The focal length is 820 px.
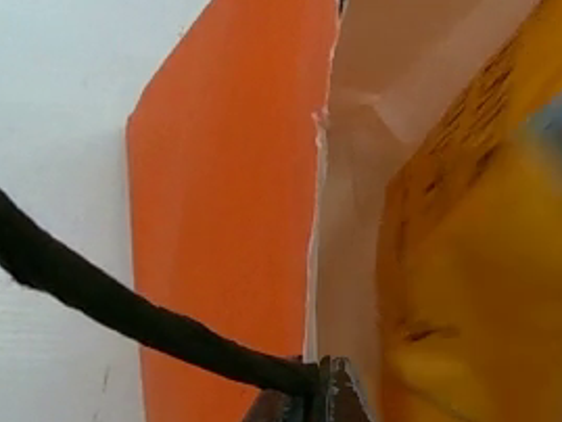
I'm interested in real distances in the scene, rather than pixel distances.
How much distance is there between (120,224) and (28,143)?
0.058m

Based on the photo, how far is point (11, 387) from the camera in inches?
14.58

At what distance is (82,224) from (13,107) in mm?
66

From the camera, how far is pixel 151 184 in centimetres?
34.6

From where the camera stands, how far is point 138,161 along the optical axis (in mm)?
376

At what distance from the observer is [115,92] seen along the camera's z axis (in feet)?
1.362

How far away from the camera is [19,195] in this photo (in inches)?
15.49

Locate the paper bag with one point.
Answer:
(230, 201)

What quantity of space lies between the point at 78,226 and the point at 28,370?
0.228ft

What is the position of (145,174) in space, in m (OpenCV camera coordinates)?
(-0.058, -0.016, 0.364)

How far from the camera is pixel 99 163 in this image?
404mm

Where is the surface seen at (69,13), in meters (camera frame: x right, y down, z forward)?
(-0.105, -0.099, 0.422)

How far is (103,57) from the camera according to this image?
419 mm

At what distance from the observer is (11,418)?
36.7 centimetres
